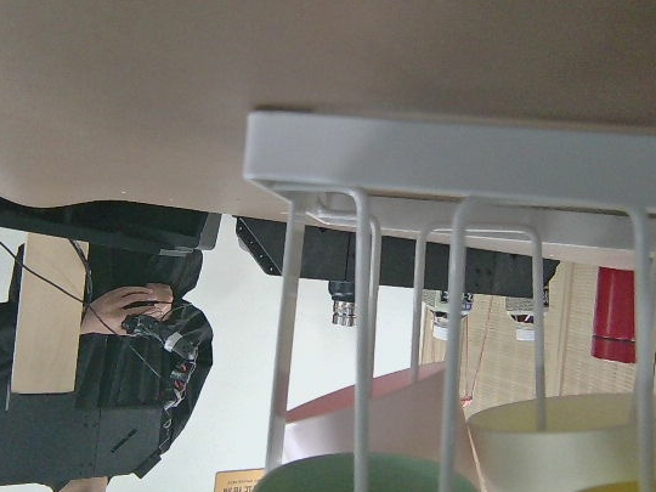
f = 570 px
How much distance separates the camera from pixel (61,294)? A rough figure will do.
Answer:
Roughly 94 cm
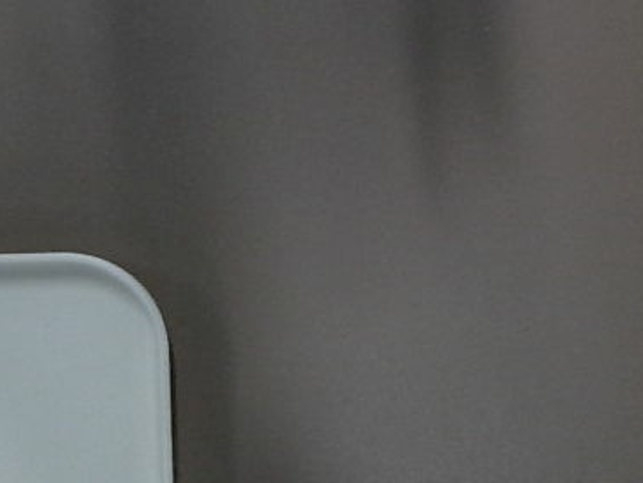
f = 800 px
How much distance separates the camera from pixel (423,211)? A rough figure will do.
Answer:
Roughly 28 cm
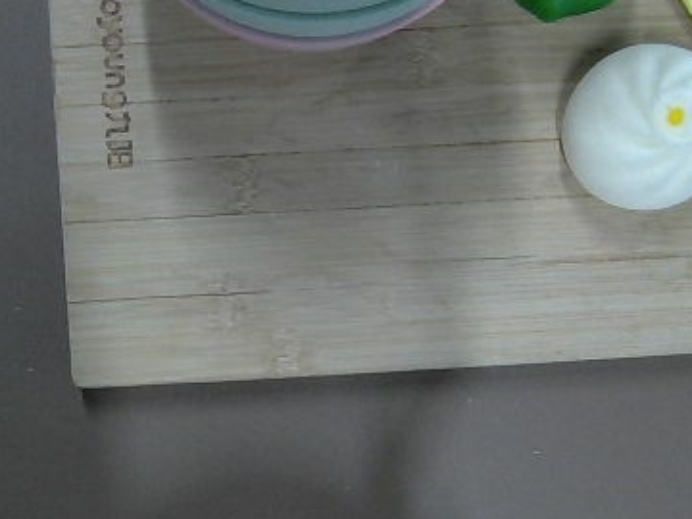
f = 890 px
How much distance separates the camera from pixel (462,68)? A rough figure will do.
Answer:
Roughly 35 cm
